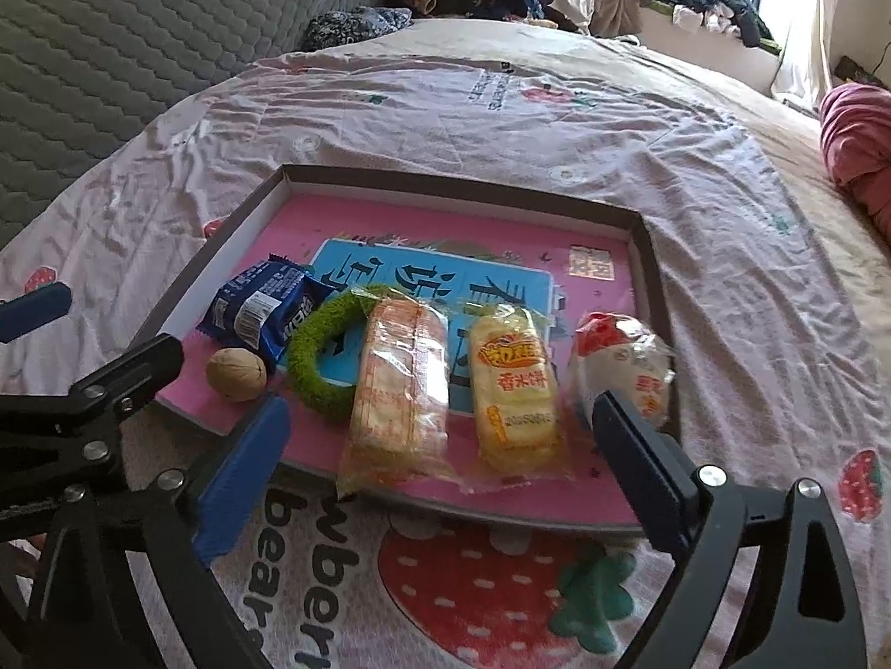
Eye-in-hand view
<question>With the origin at the orange cracker pack at <400, 394> and x increasing to the left in the image, is the blue snack packet at <262, 307>'s x coordinate positive or negative?
A) positive
B) negative</question>
<answer>A</answer>
<question>If air were blown at the blue snack packet at <262, 307> from the outside inward toward the photo's middle, which way would the blue snack packet at <262, 307> be pushed, left or right?
A) left
B) right</question>
<answer>B</answer>
<question>Is the shallow grey-rimmed tray at <646, 259> more or less of a hazard to an arm working on the left side of the view than to one on the right?
A) more
B) less</question>
<answer>B</answer>
<question>For a person standing where the camera is and facing the same way, which hand, right or left, is farther from the red-and-white bag at <624, 371>?
A) left
B) right</question>
<answer>A</answer>
<question>Putting the yellow rice-cracker pack at <515, 388> and the walnut at <237, 375> in a lunchbox without changing their sideways order in the image, on which side does the walnut at <237, 375> end up: left or right?
A) left
B) right</question>
<answer>A</answer>
<question>Which horizontal direction in the camera image points from the orange cracker pack at <400, 394> toward the walnut at <237, 375>: right or left?
A) left
B) right</question>
<answer>A</answer>
